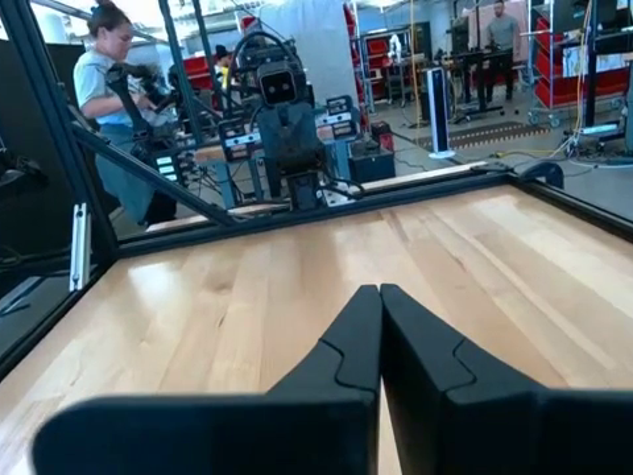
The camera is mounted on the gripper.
Query: Point [141, 343] — depth (m)? Reply in plain English.
Result: It's about 0.481 metres away.
Query: Distance from camera to point [594, 56] minus distance to point [32, 364]: what is it (m)? Reply in plain English.
Result: About 2.963 metres.
Query: Is distance camera to point [41, 224] smaller than 6 metres? Write 1 for yes and 0 for no.
Result: 1
Query: How far away from the viewer does point [267, 405] sit (m)? Reply in plain English.
Result: About 0.035 metres from the camera.
Query: How far off is point [145, 284] from whoever took this picture (m)? Reply in plain English.
Result: Roughly 0.641 metres.
Query: Based on this photo, what's the distance between point [41, 224] and point [141, 343] (m)? Reply in plain English.
Result: Straight line: 2.979 metres.
Query: Give me the depth of point [484, 20]. (Unit: m) Reply in plain English.
Result: Looks like 4.384 metres.
Query: how far point [484, 20] from point [32, 364]
(Unit: m) Reply in plain English.
Result: Around 5.024 metres.
